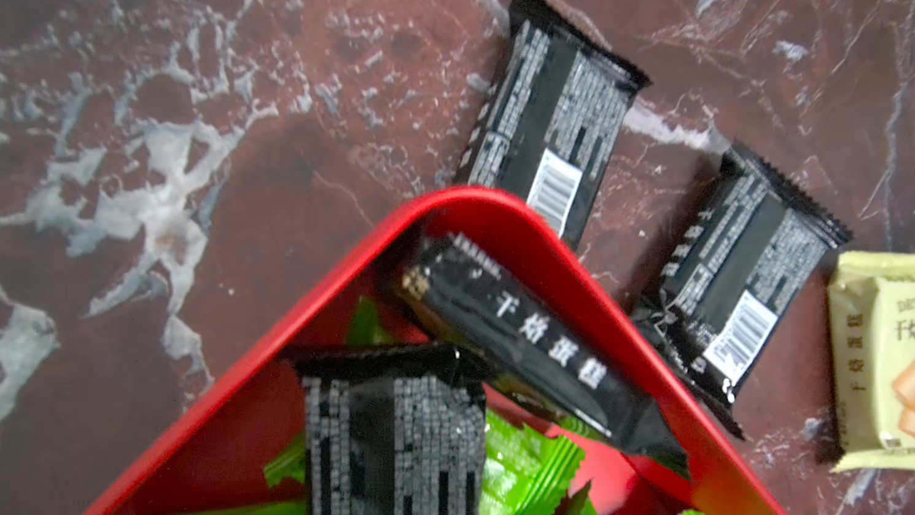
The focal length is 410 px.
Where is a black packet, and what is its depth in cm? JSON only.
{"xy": [388, 460], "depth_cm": 9.5}
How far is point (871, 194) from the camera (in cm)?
17.2
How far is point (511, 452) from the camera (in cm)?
12.1
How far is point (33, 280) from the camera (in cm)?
11.6
